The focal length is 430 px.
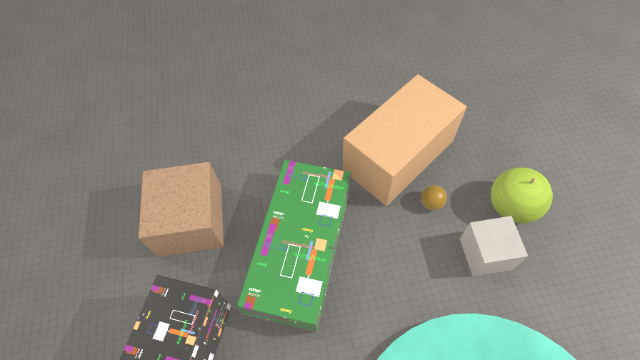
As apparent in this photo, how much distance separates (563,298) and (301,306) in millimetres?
289

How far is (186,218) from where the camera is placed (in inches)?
18.59

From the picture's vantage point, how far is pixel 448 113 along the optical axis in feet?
1.68

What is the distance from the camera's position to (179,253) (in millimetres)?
518

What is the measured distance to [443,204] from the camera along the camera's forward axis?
515 mm

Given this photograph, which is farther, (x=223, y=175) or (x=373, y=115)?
(x=223, y=175)

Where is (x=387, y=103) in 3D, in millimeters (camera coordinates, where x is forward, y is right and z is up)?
(523, 82, 92)

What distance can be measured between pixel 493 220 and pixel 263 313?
0.878 ft

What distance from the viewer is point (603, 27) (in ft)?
2.22

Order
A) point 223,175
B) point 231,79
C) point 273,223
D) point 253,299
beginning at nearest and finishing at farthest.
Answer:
1. point 253,299
2. point 273,223
3. point 223,175
4. point 231,79

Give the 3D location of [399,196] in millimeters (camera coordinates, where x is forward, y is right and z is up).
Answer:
(545, 101, -20)

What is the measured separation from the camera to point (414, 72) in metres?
0.65

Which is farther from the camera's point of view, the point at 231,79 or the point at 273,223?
the point at 231,79

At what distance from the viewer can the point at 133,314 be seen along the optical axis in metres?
0.48

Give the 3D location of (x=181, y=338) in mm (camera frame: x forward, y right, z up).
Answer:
(399, -128, -147)

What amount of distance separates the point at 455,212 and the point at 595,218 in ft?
0.55

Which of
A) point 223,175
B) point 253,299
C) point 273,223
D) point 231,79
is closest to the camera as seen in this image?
point 253,299

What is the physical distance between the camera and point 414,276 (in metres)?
0.49

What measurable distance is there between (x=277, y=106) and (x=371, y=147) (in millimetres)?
190

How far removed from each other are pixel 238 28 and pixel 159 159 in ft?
0.87

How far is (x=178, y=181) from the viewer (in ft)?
1.63

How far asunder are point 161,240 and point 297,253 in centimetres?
15.2
